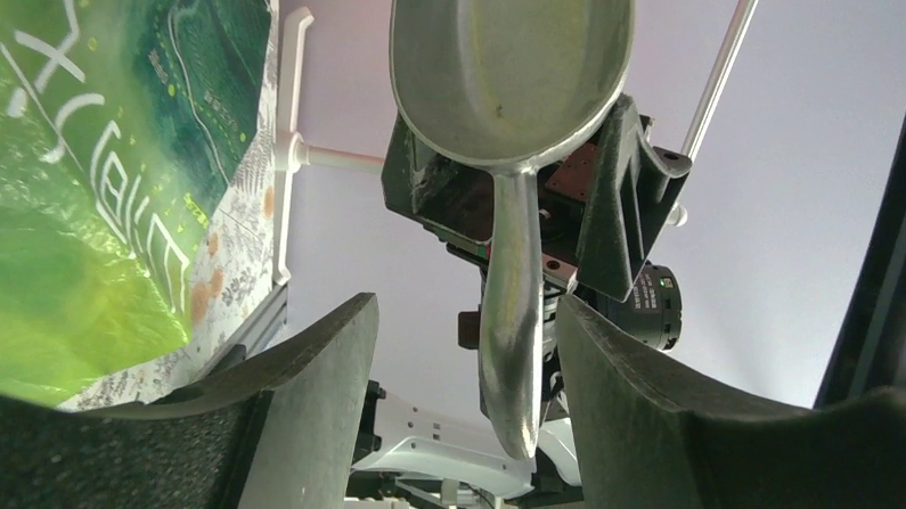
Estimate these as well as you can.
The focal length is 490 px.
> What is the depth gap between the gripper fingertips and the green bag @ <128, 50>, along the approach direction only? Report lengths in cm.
7.6 centimeters ahead.
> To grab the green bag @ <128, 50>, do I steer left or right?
Left for the green bag @ <128, 50>.
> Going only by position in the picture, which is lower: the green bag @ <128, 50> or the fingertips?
The fingertips are lower in the picture.
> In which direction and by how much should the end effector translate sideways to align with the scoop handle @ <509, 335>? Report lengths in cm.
Looks like 1.2 centimeters to the right.
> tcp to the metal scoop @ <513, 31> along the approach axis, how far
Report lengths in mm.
Still 71 millimeters.
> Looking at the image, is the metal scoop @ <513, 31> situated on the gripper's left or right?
That's right.
